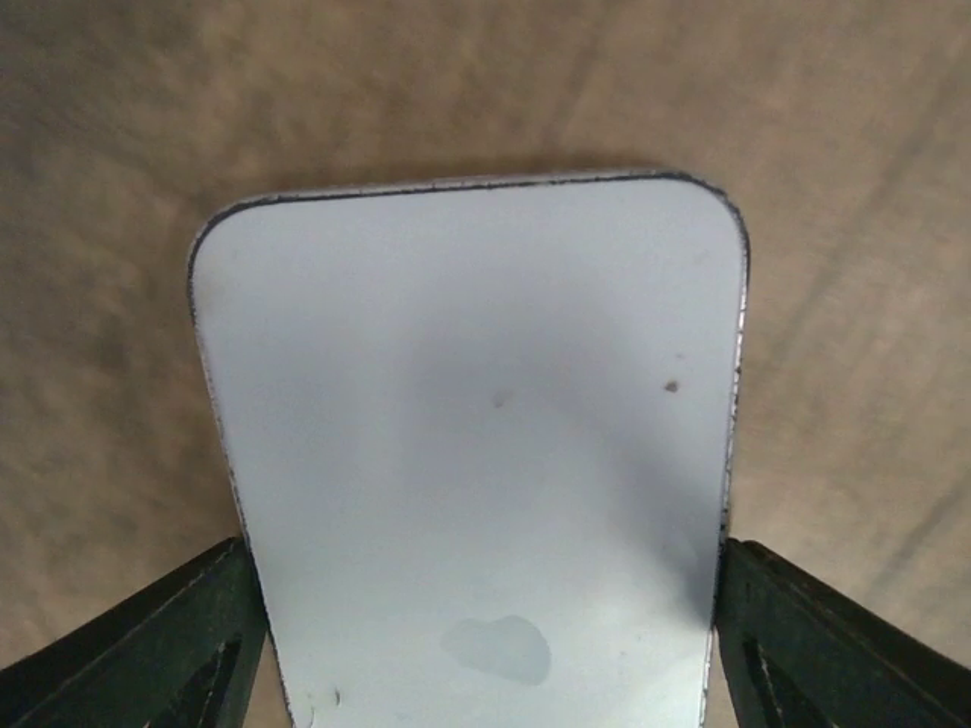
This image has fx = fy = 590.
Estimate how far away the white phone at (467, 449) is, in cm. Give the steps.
True size ≈ 7.1 cm
Edges: (225, 449), (730, 449)
Size in pixels = 730 - 225 = 505 px
Distance = focal length × true size / size in pixels = 590 × 7.1 / 505 = 8.3 cm
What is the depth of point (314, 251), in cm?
7.4
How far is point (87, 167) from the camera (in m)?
0.073
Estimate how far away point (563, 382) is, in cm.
8.0
